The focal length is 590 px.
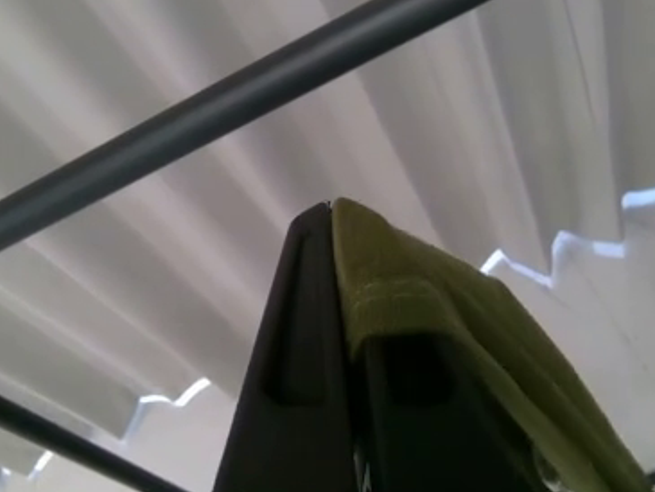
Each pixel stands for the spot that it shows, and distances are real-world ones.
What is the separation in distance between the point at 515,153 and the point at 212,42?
0.613 metres

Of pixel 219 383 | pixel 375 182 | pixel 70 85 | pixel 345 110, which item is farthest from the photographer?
pixel 219 383

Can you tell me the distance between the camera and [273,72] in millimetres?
235

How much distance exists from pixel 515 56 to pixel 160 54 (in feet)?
1.959

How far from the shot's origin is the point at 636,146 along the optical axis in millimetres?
1263

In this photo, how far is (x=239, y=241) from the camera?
4.028ft

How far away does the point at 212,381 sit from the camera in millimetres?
1506

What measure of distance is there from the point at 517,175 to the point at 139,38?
2.500 ft

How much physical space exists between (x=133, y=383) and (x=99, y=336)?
0.256m

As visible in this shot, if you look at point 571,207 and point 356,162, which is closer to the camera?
point 356,162

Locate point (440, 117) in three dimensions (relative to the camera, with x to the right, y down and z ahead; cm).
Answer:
(20.9, -23.8, 109.7)

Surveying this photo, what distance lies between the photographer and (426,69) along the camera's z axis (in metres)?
1.016

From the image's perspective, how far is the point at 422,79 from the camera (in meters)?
1.030

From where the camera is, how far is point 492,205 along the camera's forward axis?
50.76 inches

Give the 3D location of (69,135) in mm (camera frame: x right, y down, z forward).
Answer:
(-445, -190, 971)

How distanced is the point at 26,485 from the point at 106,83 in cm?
135.3

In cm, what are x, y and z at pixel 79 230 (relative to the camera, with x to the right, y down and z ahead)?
(-48.5, -2.9, 110.9)

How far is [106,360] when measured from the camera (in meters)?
1.452

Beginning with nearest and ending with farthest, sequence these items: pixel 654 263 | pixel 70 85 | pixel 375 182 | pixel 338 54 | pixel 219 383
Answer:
pixel 338 54 < pixel 70 85 < pixel 375 182 < pixel 654 263 < pixel 219 383

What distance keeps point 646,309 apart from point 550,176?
1.164 feet

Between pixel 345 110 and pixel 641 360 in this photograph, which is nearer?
pixel 345 110

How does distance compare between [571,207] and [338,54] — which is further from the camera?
[571,207]

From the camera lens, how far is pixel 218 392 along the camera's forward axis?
5.191ft
